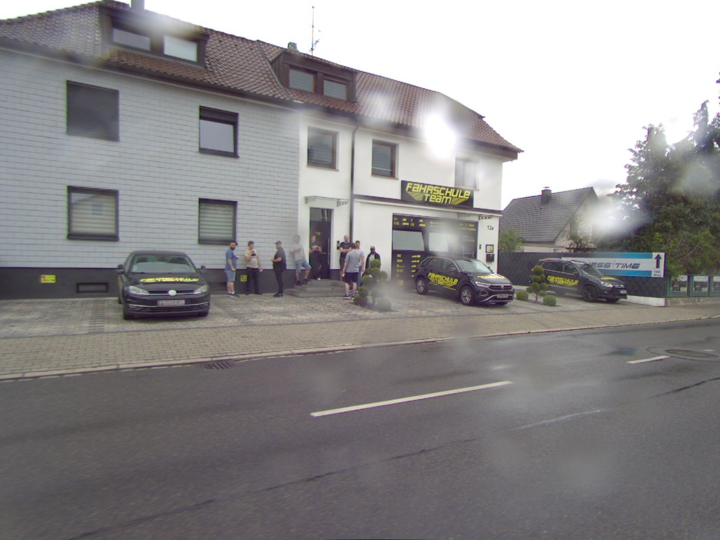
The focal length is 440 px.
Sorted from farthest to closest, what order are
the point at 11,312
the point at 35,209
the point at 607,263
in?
the point at 607,263 → the point at 35,209 → the point at 11,312

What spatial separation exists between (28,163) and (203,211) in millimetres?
4651

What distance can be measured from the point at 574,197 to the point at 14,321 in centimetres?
3979

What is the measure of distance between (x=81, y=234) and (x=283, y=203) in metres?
6.17

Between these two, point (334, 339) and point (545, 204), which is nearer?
point (334, 339)

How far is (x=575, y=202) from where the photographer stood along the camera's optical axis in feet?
124

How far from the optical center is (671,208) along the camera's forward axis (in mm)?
19898

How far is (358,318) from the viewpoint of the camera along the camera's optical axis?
10.7 m

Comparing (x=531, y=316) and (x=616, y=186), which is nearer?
(x=531, y=316)

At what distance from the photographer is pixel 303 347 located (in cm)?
808

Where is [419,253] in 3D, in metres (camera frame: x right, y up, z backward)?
(2.61, 0.68, -19.20)

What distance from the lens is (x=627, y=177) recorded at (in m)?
20.9

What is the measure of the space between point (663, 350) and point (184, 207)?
13.4 metres

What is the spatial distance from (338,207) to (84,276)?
8.51 meters

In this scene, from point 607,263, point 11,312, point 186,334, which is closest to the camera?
point 186,334

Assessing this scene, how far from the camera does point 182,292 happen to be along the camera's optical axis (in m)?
9.73

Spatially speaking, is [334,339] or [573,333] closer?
[334,339]

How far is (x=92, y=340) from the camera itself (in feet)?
24.9

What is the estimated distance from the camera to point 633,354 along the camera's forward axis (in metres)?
7.80

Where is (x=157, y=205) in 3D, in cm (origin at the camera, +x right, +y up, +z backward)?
(-625, 192, -1403)

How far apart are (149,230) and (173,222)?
733 millimetres

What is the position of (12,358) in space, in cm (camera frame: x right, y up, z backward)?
(-495, -121, -654)

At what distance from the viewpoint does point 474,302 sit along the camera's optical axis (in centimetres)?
1516
